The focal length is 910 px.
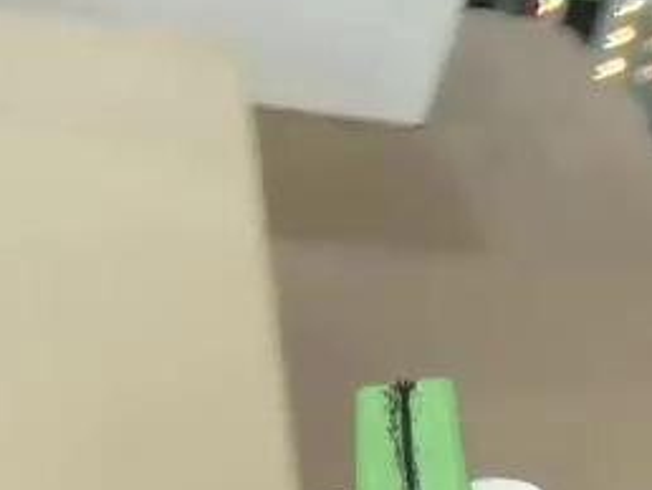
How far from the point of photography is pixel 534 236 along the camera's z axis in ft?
1.936

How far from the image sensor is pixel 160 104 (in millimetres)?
383

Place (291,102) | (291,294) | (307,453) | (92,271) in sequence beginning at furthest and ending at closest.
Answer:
(291,102)
(291,294)
(307,453)
(92,271)

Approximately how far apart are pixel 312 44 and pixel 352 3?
0.043m

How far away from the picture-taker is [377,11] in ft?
2.043

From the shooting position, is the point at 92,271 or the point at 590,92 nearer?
the point at 92,271

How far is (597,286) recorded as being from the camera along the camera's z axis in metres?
0.557

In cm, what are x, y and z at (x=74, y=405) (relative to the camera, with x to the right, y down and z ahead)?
(-6.8, 4.4, 23.9)

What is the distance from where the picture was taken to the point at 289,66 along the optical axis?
64.9 centimetres

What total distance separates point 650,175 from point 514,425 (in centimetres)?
34.0

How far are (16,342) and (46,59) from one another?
181 mm

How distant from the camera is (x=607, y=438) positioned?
17.50 inches

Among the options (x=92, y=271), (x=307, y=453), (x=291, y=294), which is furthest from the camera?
(x=291, y=294)

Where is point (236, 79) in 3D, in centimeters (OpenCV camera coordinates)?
(-4.2, -7.6, 41.7)

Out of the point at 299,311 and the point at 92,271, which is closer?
the point at 92,271

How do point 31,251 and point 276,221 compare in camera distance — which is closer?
point 31,251

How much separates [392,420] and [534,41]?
82.3 centimetres

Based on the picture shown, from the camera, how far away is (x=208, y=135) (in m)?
0.368

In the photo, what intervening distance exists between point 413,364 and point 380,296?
5.5cm

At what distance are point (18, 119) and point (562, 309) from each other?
33.2cm

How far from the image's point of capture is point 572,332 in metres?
0.514

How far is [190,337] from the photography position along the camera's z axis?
0.271 metres

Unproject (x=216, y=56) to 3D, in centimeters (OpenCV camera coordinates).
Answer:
(-5.4, -9.1, 43.4)
